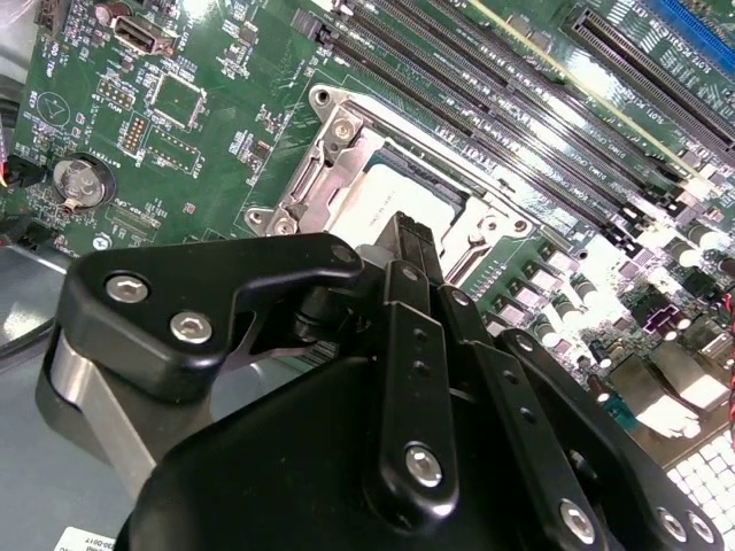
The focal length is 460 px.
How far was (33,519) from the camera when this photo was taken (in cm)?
12.5

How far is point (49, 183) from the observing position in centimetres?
18.5

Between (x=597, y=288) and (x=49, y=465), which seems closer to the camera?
(x=49, y=465)

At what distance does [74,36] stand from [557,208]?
191mm

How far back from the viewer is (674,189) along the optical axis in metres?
0.172

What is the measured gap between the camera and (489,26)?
15.2 cm

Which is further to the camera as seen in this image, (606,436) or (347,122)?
(347,122)

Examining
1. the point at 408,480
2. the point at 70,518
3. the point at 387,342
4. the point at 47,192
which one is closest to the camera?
the point at 408,480

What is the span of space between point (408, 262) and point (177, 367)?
0.263 feet

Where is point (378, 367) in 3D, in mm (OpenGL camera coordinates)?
(2, -18, -84)

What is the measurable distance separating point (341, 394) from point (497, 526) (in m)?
0.032

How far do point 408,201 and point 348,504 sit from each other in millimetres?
129

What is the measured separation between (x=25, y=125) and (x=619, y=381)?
279 mm

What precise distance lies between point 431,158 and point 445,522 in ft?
0.442

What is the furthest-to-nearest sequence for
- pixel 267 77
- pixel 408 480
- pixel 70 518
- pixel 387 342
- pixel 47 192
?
pixel 47 192, pixel 267 77, pixel 70 518, pixel 387 342, pixel 408 480

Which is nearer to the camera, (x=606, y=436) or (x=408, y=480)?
(x=408, y=480)

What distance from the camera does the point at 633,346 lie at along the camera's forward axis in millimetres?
215

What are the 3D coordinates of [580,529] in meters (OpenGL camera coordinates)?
(0.030, -0.037, -0.064)

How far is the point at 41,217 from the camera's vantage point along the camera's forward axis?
192 mm

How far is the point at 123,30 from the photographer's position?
0.147 metres

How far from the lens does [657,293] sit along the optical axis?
7.72 inches

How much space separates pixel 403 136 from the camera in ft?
0.556

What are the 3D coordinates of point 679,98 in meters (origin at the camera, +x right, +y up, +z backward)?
(0.108, 0.060, -0.154)
